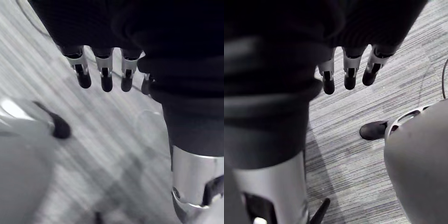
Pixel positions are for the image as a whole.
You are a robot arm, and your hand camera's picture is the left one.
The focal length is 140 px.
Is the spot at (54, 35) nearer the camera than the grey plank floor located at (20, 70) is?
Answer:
yes
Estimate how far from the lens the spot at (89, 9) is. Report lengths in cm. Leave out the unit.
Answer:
7.5
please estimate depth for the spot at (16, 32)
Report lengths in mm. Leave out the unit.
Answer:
550
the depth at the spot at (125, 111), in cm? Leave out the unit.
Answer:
66.2
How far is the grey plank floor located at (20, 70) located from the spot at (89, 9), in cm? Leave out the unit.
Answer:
58.6
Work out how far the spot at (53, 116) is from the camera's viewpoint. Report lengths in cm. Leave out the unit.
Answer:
56.9
